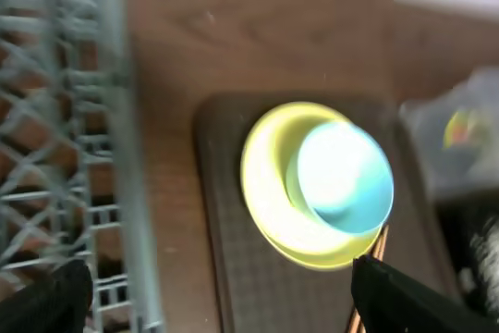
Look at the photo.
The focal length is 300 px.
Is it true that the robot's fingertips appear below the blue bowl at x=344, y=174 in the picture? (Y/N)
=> Y
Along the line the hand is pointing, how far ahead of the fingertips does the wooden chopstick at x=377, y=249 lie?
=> 20.6cm
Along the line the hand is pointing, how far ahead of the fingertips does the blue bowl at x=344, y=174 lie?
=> 25.2cm
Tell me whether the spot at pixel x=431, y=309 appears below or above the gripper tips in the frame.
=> below
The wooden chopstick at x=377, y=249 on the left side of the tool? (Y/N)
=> N
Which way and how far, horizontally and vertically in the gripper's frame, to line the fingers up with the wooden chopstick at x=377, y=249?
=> 19.0cm to the right, 17.2cm down
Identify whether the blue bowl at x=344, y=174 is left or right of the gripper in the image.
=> right
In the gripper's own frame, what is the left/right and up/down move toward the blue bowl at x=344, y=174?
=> 15.2cm to the right, 9.5cm down
